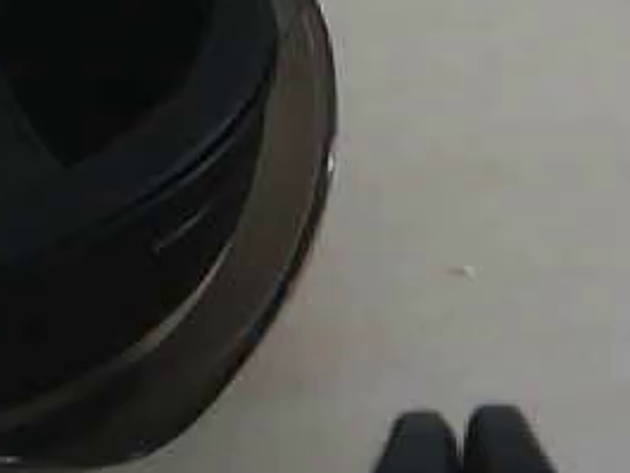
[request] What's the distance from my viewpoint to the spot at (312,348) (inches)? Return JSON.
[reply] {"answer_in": 15.5}
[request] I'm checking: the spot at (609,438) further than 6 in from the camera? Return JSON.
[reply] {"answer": true}
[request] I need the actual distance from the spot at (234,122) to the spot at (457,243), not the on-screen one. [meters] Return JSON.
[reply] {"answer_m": 0.175}
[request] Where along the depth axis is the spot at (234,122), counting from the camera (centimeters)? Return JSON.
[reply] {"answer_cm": 26.9}
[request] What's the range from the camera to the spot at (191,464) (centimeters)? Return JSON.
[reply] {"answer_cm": 35.9}
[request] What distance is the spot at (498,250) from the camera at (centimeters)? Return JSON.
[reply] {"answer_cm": 42.0}
